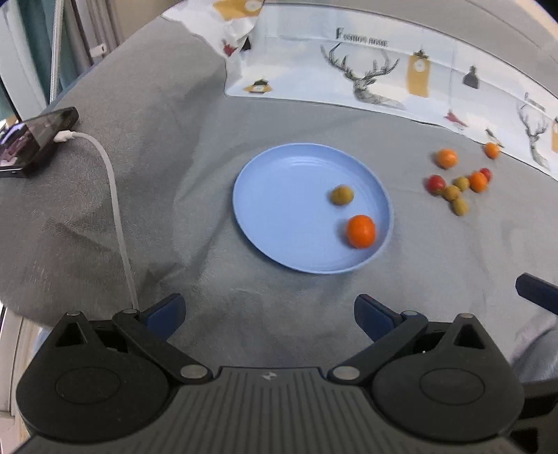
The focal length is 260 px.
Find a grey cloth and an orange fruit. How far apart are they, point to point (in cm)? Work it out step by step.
Grey cloth: pixel (179, 142), depth ≈ 29.7 cm
Orange fruit: pixel (361, 227), depth ≈ 27.3 cm
Gap across the image ≈ 24.0 cm
Depth gap = 29.7 − 27.3 = 2.4 cm
Total distance = √(gap across the image² + depth gap²) = √(24.0² + 2.4²) = 24.1 cm
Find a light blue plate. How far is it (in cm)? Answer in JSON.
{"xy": [285, 212], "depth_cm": 31.3}
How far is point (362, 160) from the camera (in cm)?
37.7
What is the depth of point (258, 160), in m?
0.33
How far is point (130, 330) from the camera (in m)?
0.08
